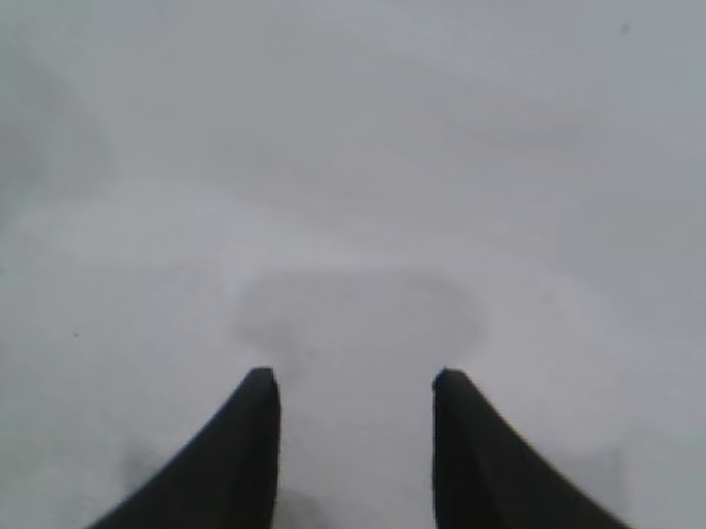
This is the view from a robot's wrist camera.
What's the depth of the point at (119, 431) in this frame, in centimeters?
Maybe 24.3 cm.

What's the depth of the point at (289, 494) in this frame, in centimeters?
Maybe 23.5 cm.

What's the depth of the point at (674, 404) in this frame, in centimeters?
Maybe 24.1 cm.

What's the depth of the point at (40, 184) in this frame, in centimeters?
Maybe 26.5 cm.

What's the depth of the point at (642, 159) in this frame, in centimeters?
Maybe 26.3 cm.

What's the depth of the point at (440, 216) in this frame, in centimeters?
Maybe 25.9 cm.

